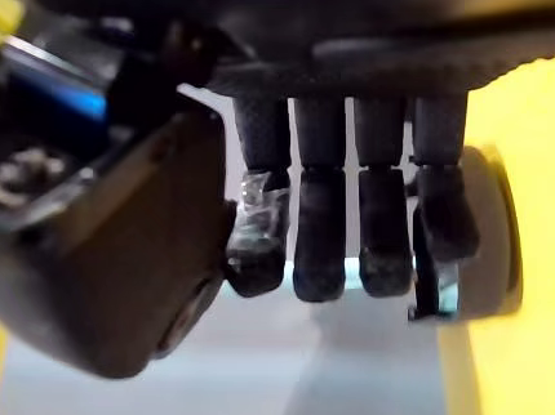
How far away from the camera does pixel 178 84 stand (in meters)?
0.060

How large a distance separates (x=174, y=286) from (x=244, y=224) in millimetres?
33

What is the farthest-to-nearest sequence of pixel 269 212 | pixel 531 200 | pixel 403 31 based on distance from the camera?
pixel 531 200
pixel 269 212
pixel 403 31

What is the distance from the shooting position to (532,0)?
4.5 centimetres

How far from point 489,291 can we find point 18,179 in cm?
24.6

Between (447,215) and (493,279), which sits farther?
(493,279)

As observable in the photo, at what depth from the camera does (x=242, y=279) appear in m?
0.099

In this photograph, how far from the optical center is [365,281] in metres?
0.118

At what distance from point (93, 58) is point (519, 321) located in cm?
27.8

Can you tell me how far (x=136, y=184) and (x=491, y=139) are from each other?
0.291 m

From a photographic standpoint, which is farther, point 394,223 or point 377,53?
point 394,223

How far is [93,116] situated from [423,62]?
47 millimetres

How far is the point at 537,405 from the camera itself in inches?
8.71

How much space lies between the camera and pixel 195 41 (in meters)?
0.054

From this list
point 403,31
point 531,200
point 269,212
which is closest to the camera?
point 403,31

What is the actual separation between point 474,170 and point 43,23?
0.753 feet

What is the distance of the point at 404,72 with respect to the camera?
0.205ft

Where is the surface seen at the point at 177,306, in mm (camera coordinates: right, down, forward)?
(-19, 19, 78)

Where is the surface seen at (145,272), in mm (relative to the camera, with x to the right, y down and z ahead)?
(-21, 10, 66)

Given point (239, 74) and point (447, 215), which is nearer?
point (239, 74)

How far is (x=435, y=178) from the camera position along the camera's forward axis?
0.120 meters

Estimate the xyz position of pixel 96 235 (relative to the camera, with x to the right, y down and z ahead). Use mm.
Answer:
(-23, 4, 53)

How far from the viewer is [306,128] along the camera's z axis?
116 millimetres
